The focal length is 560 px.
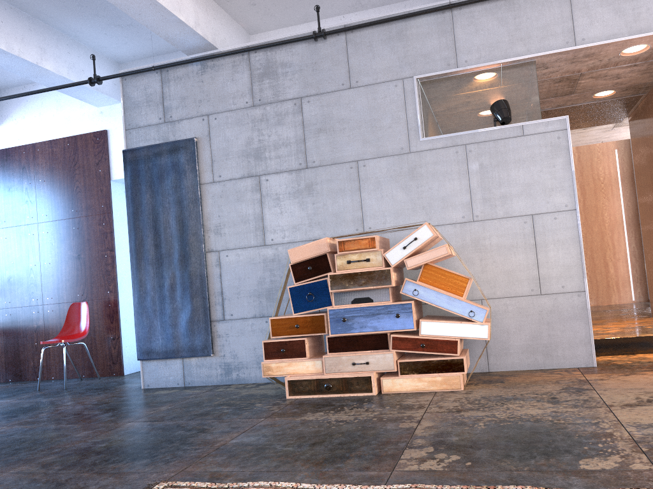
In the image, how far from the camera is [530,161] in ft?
16.1

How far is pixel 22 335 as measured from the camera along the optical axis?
7.50 metres

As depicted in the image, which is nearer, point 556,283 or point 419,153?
point 556,283

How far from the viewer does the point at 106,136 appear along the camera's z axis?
7.25m

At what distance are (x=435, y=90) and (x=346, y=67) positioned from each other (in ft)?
2.87

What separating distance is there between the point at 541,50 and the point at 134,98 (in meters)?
4.07

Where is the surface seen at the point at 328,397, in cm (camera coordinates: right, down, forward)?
(-17, 111, 445)

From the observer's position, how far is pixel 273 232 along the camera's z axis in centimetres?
551

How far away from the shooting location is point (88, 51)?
6.69 metres

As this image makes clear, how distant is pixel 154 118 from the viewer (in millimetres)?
5891

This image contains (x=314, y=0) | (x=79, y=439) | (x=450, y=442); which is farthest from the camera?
(x=314, y=0)

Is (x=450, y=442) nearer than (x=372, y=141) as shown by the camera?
Yes

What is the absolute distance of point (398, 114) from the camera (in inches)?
205

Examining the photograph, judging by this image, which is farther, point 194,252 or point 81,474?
point 194,252

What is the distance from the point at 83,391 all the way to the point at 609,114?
6971 mm

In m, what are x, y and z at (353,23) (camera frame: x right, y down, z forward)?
(0.03, -2.21, 5.35)

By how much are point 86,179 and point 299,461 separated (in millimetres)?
5819

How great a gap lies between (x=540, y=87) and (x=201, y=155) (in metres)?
3.54

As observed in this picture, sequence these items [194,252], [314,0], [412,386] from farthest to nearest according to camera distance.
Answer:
[314,0]
[194,252]
[412,386]

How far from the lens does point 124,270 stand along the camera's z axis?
732 centimetres

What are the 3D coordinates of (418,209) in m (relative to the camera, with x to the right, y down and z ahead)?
(0.62, -0.43, 5.14)

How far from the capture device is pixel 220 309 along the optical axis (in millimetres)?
5635

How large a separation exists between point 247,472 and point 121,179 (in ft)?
18.1
